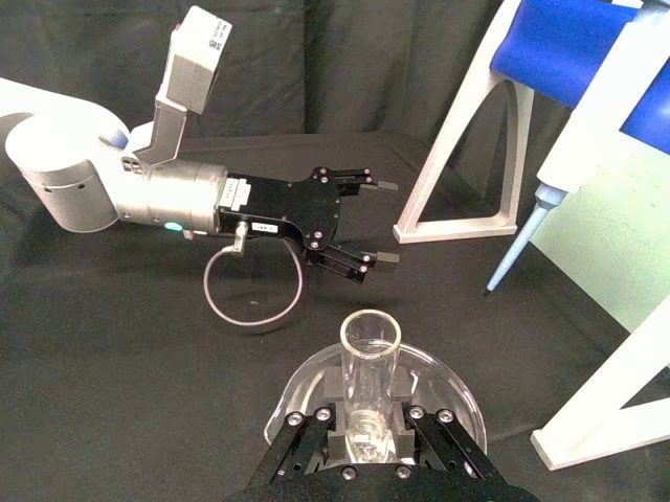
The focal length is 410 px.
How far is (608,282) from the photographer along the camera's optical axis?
2.446ft

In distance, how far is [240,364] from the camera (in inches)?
13.68

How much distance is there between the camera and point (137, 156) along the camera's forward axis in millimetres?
288

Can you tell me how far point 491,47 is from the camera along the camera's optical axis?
38.8cm

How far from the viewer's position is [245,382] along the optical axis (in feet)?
1.096

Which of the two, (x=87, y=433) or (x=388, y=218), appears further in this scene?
(x=388, y=218)

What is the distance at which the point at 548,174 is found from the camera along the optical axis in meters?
0.281

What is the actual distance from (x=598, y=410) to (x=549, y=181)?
0.153 m

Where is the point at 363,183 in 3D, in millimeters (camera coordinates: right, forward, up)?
(26, 370, 61)

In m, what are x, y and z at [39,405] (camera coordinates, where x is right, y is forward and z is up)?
(-0.221, 0.305, -0.115)

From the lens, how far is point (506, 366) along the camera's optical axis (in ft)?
1.203

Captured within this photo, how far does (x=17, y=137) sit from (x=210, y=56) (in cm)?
17.8

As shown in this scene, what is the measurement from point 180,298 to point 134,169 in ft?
0.483

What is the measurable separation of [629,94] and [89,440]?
42.3 centimetres

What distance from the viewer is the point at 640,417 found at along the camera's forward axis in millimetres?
317

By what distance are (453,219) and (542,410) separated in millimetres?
285

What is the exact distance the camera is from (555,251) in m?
0.851

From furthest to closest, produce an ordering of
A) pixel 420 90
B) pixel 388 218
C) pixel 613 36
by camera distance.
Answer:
1. pixel 420 90
2. pixel 388 218
3. pixel 613 36

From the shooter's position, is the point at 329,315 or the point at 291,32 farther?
the point at 291,32

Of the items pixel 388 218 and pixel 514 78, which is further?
pixel 388 218

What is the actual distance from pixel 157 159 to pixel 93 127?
0.250 ft

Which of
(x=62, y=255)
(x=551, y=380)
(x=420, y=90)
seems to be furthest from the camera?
(x=420, y=90)

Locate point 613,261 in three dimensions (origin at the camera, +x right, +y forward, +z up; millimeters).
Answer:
(501, 731, -19)
